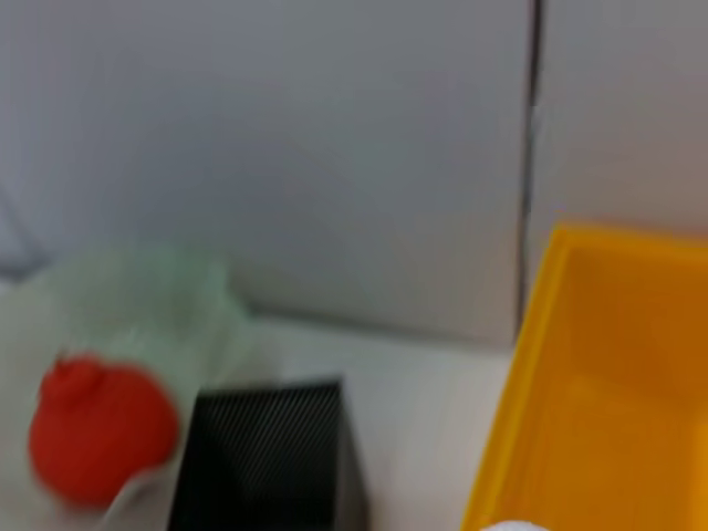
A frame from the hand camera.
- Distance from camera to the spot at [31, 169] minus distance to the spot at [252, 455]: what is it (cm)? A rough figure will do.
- 13 centimeters
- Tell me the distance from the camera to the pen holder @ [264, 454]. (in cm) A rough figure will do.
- 35 centimeters
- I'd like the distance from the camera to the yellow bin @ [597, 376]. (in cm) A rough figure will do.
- 40 centimeters
